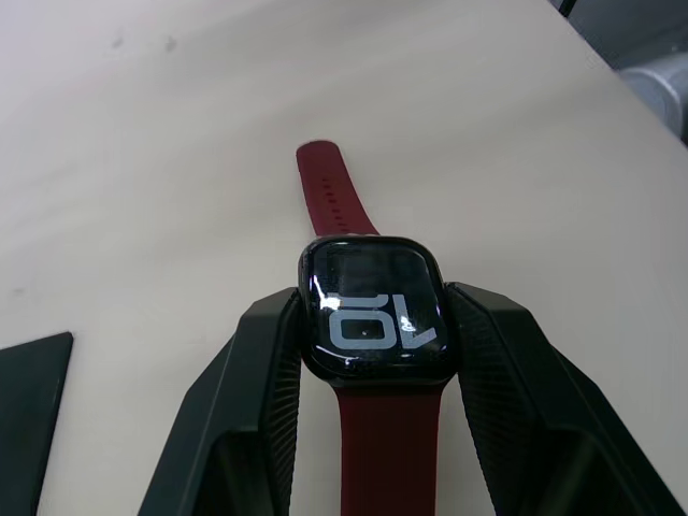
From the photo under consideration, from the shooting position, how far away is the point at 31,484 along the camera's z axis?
155 millimetres

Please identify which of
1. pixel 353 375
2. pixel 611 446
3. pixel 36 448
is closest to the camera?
pixel 611 446

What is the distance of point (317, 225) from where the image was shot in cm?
15.6

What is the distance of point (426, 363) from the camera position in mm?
83

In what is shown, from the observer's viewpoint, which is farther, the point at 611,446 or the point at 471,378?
the point at 471,378

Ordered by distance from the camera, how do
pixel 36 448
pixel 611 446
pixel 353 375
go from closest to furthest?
pixel 611 446, pixel 353 375, pixel 36 448

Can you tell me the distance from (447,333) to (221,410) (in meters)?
0.050

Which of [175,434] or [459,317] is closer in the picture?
[175,434]

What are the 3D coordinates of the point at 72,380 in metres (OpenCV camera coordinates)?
(-0.120, 0.054, 0.185)

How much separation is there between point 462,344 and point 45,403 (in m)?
0.174

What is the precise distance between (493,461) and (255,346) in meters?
0.048

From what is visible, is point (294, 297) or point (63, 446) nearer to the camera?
point (294, 297)

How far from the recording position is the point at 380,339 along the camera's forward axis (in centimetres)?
8.6

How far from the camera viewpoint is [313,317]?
0.090 metres

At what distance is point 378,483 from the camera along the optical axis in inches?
3.32

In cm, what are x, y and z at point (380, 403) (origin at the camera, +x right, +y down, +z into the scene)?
(0.7, 2.9, 8.3)

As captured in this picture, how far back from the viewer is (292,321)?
0.283 feet

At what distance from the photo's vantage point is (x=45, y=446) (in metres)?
0.163

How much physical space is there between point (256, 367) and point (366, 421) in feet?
0.095

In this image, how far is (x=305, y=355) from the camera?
0.285 feet

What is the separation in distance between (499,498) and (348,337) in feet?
0.130

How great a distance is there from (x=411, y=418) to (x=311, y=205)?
101mm

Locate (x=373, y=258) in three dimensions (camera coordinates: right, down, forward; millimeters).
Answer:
(7, 0, 103)
